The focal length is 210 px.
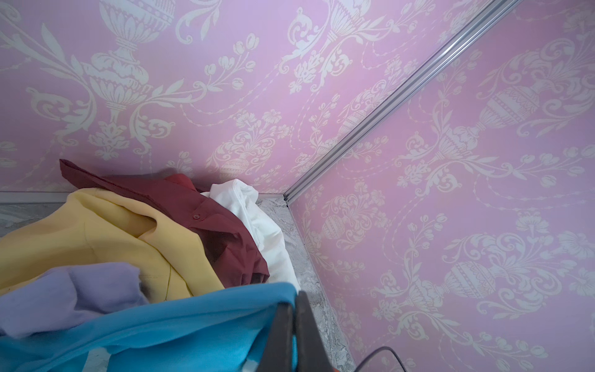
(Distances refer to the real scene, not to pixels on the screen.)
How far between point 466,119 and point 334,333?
687 millimetres

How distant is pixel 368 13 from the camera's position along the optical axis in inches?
15.27

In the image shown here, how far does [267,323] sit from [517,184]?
626 mm

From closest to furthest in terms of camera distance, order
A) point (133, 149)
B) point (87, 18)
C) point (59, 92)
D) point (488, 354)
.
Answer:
point (87, 18), point (59, 92), point (133, 149), point (488, 354)

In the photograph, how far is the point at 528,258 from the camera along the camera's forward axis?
45.2 cm

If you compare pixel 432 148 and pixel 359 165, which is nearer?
pixel 432 148

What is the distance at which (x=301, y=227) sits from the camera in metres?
0.875

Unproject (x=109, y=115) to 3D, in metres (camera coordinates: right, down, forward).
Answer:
(-0.307, -0.105, 0.345)

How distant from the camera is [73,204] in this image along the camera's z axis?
0.930 ft

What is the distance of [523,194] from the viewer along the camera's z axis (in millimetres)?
459

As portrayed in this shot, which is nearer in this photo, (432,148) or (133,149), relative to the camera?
(133,149)

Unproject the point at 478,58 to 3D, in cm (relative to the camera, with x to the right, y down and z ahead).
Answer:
(45.4, -28.7, 51.5)

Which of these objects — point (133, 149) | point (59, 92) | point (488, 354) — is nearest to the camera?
point (59, 92)

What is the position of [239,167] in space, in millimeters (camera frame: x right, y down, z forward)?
(-165, -42, 611)

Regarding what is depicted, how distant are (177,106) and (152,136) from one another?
8.3 centimetres

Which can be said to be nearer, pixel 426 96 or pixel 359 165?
pixel 426 96

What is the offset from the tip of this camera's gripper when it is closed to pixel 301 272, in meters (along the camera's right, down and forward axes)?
(0.021, 0.229, 0.605)

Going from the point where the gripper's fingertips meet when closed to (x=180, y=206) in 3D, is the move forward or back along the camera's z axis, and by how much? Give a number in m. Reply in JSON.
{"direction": "forward", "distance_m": 0.292}

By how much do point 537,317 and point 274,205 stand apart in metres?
0.717

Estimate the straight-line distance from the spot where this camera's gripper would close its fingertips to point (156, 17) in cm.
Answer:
35.8

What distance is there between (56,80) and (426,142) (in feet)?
2.477

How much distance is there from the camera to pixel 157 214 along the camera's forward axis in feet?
0.945

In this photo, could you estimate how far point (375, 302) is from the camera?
2.170 feet

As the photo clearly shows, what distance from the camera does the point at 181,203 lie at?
39.1cm

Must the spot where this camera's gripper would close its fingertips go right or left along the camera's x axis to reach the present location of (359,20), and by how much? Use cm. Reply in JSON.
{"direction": "right", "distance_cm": 12.3}

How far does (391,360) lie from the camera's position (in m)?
0.625

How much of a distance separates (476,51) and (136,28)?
713 millimetres
